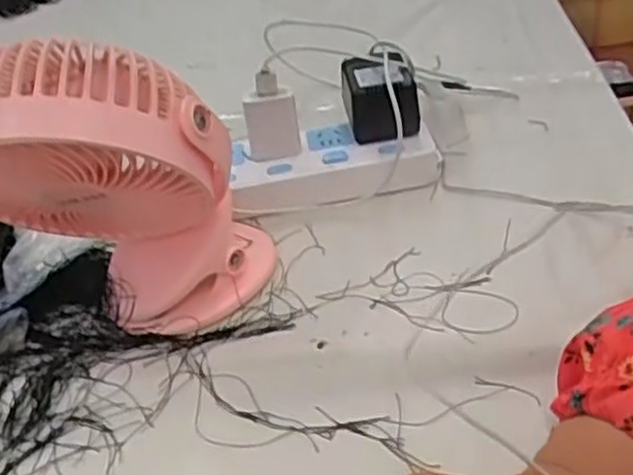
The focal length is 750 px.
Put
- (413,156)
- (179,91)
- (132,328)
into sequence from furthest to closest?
(413,156), (132,328), (179,91)

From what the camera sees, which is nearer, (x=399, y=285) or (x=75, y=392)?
(x=75, y=392)

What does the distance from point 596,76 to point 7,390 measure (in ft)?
1.639

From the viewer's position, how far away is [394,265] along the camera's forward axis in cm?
48.3

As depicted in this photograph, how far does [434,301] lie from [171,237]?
16.3cm

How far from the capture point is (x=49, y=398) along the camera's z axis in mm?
419

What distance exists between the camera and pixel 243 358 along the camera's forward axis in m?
0.424

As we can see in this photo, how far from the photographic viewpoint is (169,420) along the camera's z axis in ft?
1.334

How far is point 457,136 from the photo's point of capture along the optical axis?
59.8cm

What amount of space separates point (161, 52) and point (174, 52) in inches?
1.15

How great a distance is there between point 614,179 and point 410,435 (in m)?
0.261

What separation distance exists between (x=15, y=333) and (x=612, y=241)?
377mm

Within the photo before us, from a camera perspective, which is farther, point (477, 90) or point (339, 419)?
point (477, 90)

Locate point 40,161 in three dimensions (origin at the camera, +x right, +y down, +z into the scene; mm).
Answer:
(-130, -35, 357)

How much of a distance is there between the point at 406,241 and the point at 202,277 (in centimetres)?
13.8

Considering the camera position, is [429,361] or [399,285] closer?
[429,361]

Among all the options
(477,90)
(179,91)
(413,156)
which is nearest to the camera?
(179,91)

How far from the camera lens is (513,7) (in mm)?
751

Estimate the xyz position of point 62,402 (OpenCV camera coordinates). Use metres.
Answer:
(-0.142, 0.093, 0.418)

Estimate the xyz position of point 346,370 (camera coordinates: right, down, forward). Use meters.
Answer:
(0.017, 0.074, 0.413)

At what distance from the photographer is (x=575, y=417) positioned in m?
0.319

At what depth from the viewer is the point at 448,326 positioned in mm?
423

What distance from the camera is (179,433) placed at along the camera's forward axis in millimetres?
401
